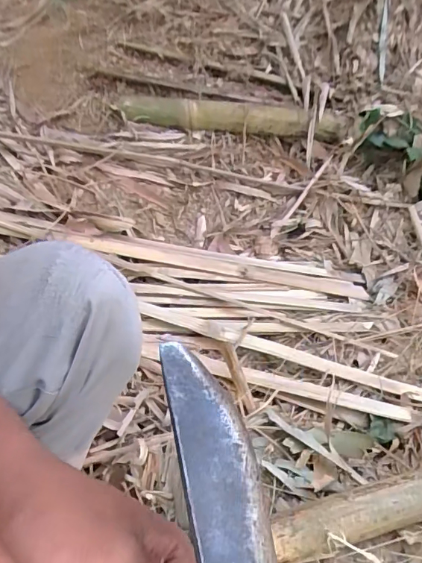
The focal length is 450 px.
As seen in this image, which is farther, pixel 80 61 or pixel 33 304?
pixel 80 61

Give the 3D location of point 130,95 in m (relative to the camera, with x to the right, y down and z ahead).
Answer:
(-0.178, -0.409, 1.080)

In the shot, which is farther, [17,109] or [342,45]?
[342,45]

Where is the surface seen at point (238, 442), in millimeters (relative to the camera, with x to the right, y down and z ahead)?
(11, 66, 176)

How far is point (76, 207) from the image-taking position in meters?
0.907

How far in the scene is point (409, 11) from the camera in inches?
46.08

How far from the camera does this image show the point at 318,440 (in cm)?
67.2

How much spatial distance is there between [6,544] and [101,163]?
2.968ft

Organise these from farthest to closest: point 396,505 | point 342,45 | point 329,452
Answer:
1. point 342,45
2. point 329,452
3. point 396,505

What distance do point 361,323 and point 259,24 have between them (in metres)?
0.793

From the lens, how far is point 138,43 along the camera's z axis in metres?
1.098

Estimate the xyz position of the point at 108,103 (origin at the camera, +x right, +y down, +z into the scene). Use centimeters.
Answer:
(-22.6, -38.8, 106.8)

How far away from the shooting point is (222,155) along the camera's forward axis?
3.587 feet

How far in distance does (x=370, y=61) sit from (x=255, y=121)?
325mm

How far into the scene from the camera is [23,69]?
41.04 inches

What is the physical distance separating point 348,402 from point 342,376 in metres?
0.058

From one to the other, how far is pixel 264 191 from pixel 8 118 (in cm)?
56.0

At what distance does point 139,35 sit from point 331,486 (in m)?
1.029

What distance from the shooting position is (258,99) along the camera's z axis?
43.46 inches

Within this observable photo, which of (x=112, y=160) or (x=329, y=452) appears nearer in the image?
(x=329, y=452)

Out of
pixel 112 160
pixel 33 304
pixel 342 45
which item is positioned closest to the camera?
pixel 33 304

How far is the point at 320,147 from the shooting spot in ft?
3.694

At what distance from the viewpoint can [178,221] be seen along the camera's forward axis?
0.980 meters
